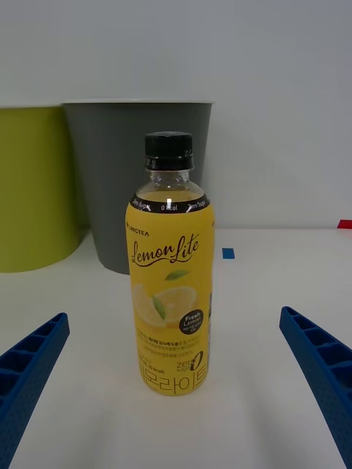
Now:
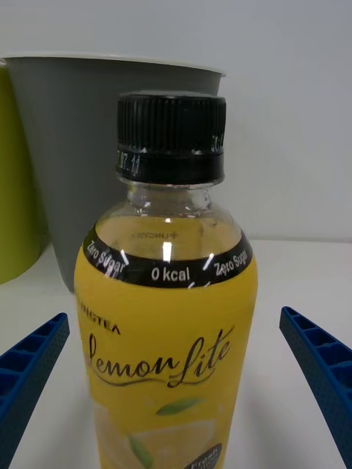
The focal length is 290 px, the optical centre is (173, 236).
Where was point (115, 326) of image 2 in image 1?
[146, 232]
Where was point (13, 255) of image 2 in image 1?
[61, 241]
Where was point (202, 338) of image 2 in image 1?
[183, 236]
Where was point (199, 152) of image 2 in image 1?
[180, 157]
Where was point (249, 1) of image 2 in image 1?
[236, 45]
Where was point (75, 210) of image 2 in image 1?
[110, 203]
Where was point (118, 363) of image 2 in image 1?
[147, 252]
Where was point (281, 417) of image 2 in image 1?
[256, 338]
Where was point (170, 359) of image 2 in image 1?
[170, 246]
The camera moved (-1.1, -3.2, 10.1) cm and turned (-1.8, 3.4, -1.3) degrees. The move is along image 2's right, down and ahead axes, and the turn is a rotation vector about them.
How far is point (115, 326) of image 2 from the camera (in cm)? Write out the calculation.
Same point in image 1: (146, 232)
Lens distortion: small
Corrected for the turn = (146, 232) rotated by (1.8, -3.4, 1.3) degrees = (129, 222)
Shift in y = 222 - 326 = -104 px
Pixels from centre = 222 - 236 = -14 px
Depth = (focal length * move down - pixels from centre * move ahead) / shift = (290 * (-3.2) - (-14) * 10.1) / (-104) = (-928 - (-141.4)) / (-104) = -786.6 / (-104) = 7.6 cm
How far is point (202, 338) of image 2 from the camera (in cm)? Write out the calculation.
Same point in image 1: (183, 236)
Lens distortion: small
Corrected for the turn = (183, 236) rotated by (1.8, -3.4, 1.3) degrees = (166, 227)
Shift in y = 227 - 338 = -111 px
Pixels from centre = 227 - 236 = -9 px
Depth = (focal length * move down - pixels from centre * move ahead) / shift = (290 * (-3.2) - (-9) * 10.1) / (-111) = (-928 - (-90.9)) / (-111) = -837.1 / (-111) = 7.5 cm
